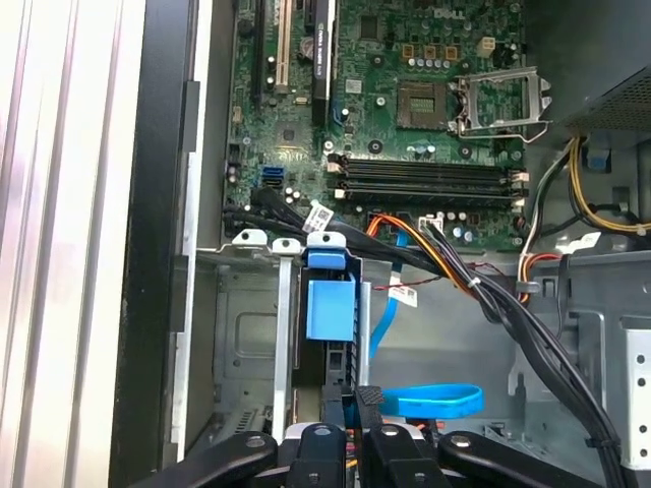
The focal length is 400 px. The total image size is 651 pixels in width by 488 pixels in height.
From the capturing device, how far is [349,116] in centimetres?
33.6

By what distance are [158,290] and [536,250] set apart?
30.2 centimetres

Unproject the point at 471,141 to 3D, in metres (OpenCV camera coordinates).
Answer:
(0.124, -0.091, 0.336)

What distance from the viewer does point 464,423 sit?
13.03 inches

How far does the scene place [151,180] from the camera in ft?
0.54

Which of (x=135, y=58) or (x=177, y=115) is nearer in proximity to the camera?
(x=177, y=115)

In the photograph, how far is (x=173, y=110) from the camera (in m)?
0.17

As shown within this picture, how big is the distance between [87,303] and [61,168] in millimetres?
118

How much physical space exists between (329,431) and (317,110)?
0.23m

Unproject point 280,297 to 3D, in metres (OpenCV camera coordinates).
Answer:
(-0.020, 0.021, 0.182)

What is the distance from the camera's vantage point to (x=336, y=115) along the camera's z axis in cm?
32.4

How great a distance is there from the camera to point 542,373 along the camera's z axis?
0.718ft

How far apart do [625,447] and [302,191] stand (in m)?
0.25

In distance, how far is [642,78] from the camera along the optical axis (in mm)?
237

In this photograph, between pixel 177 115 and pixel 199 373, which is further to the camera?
pixel 199 373

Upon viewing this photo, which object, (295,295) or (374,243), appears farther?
(374,243)

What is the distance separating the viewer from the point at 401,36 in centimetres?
34.4
